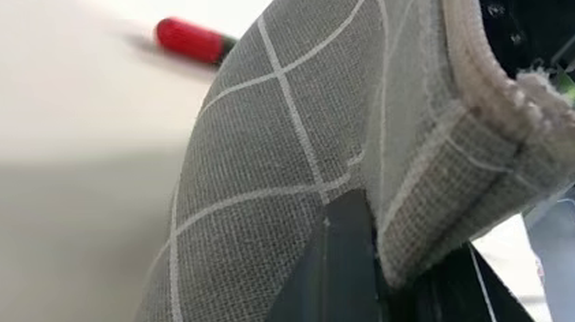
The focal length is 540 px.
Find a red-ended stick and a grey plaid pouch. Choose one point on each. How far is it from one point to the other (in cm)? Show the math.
Red-ended stick: at (191, 38), depth ≈ 28.7 cm
Grey plaid pouch: at (312, 187), depth ≈ 10.8 cm
Gap in the image plane ≈ 10.2 cm
Depth gap = 28.7 − 10.8 = 17.9 cm
Straight-line distance = √(gap in the image plane² + depth gap²) = √(10.2² + 17.9²) = 20.6 cm
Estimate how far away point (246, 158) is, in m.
0.12
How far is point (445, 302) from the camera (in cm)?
6.2
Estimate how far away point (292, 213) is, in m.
0.10
